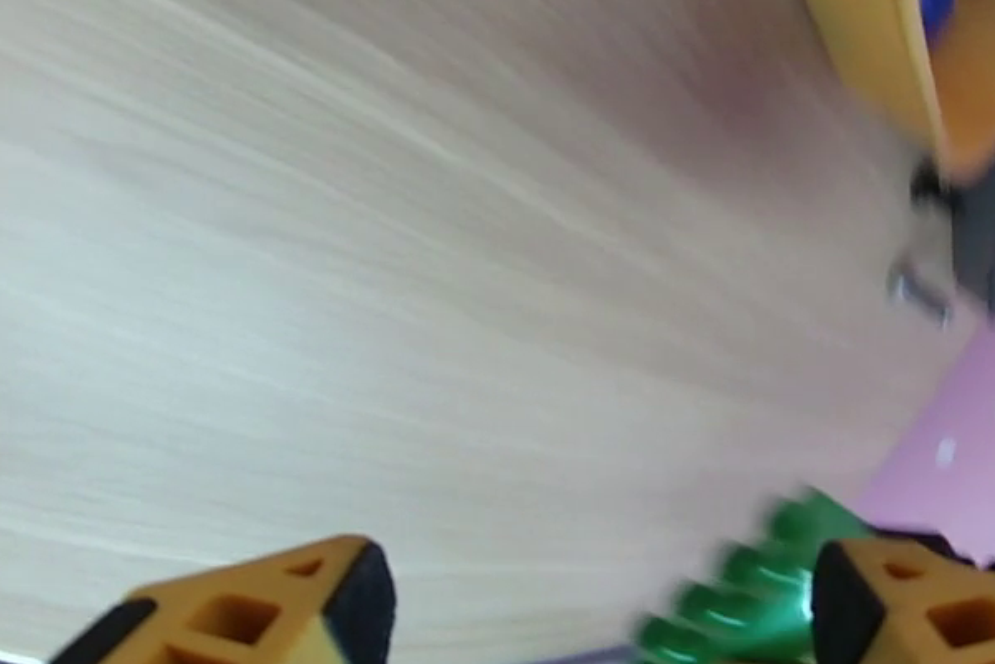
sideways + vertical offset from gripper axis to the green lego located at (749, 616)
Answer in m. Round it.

Go 0.03 m to the right and 0.04 m down.

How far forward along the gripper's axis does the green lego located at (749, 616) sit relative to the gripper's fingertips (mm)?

Around 14 mm to go.

